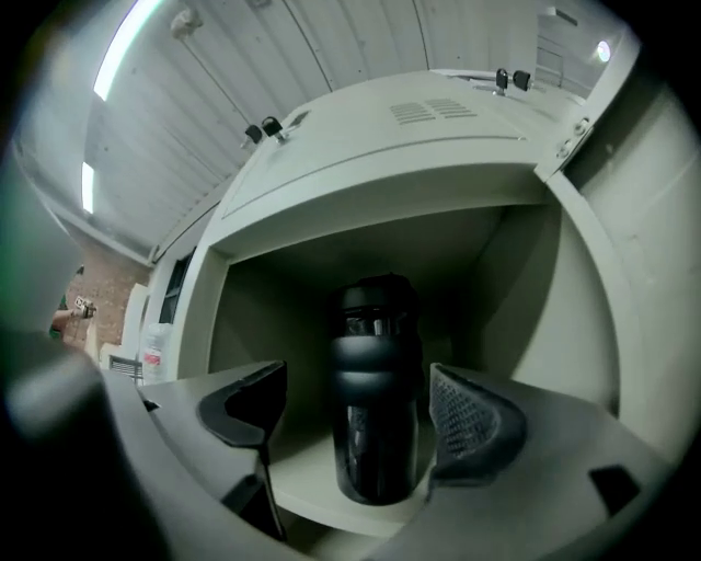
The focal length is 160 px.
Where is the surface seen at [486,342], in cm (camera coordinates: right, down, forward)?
(18.5, 8.7, 18.8)

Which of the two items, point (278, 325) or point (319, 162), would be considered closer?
point (319, 162)

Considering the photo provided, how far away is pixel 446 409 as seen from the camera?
2.46 inches

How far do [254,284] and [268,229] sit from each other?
0.252ft

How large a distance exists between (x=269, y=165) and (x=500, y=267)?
285mm

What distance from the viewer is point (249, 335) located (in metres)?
0.148

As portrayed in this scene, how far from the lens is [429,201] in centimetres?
9.4

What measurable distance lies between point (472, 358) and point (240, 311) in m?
0.348

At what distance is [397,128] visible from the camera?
4.42 inches

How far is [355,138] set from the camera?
12.4 centimetres

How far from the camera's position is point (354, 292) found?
0.482 ft

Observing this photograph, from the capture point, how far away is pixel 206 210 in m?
1.632

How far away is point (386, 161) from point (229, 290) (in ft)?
0.564

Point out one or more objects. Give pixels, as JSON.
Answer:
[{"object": "black bottle", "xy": [377, 362]}]

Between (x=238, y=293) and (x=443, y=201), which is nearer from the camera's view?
(x=443, y=201)

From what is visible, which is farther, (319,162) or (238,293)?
(238,293)

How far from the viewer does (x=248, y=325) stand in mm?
150

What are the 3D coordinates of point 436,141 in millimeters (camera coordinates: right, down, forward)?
(58, -98, 90)
